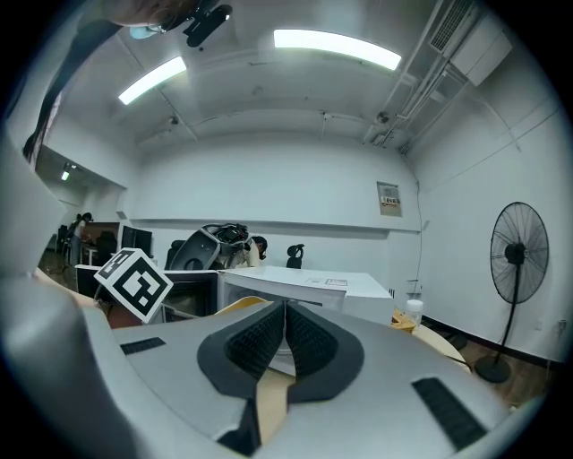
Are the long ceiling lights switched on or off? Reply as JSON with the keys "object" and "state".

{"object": "ceiling lights", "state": "on"}

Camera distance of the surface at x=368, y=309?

18.3cm.

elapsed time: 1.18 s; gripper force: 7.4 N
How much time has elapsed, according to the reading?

The elapsed time is 1.18 s.

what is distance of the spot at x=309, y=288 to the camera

24.1cm.

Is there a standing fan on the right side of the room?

Yes, there is.

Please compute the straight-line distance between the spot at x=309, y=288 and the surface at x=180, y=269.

106.9cm.

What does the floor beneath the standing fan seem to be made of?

It seems to be made of wood or a wood-look material.

